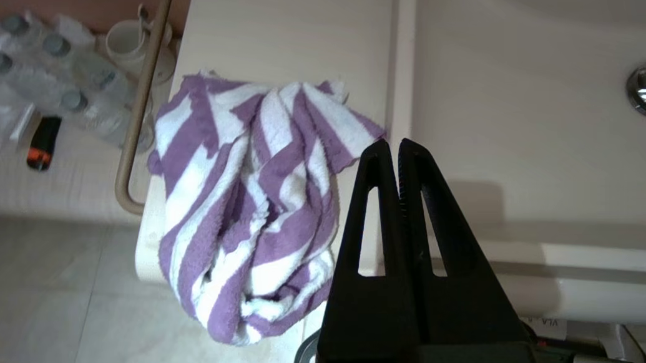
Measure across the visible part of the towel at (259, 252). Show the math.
Physical size ~ 21.4 cm
Opposite edges: (254, 342), (270, 86)
Size in pixels = sqrt((270 - 254)**2 + (342 - 86)**2) = 256 px
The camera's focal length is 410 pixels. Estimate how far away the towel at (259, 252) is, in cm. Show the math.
Distance from the camera = focal length * physical size / size in pixels = 410 * 21.4 / 256 = 34.3 cm
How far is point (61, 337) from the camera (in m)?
1.138
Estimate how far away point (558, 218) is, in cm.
40.4
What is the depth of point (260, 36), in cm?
42.0
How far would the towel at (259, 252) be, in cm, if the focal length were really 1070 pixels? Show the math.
Distance from the camera = focal length * physical size / size in pixels = 1070 * 21.4 / 256 = 89.4 cm
